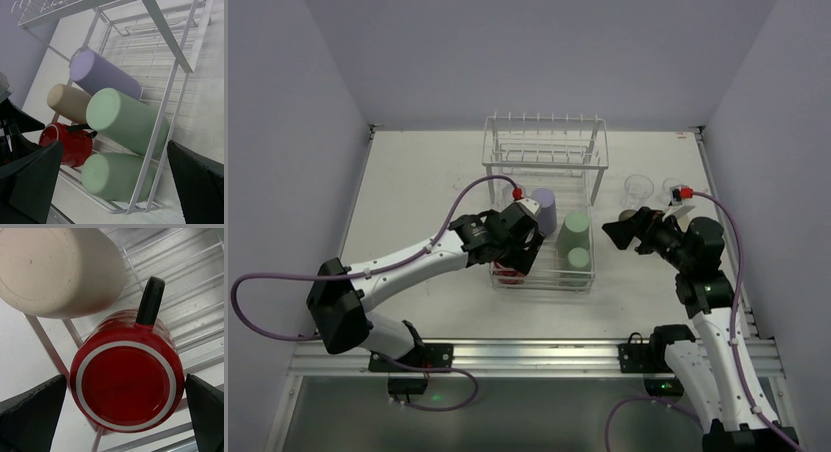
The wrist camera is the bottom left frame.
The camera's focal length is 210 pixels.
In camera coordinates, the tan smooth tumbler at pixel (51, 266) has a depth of 4 inches.
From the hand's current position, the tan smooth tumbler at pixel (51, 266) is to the left.
